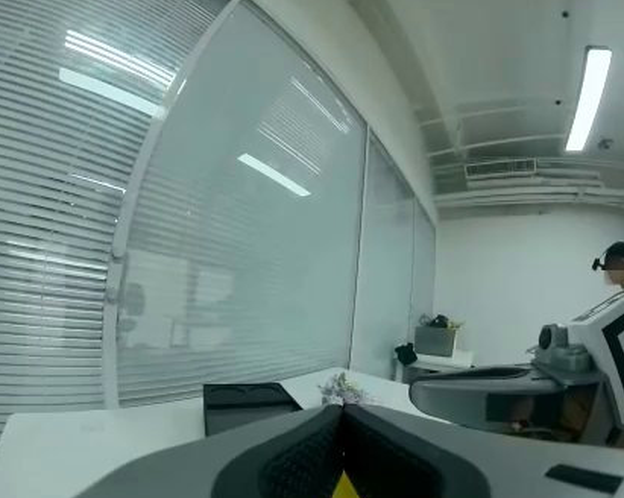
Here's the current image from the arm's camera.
Guess how far the spot at pixel column 438, row 144 is from the lens. I need it in cm. Leave out the unit.
290
What's the depth to the spot at pixel column 211, row 113? I need it in cm. Leave out the unit.
68
The spot at pixel column 378, row 346 and the spot at pixel column 465, row 125: which one is nearer to the camera?
spot at pixel column 378, row 346
Estimate the distance from the camera to the spot at pixel column 444, row 243. I need it in cm. Leave out the unit.
311
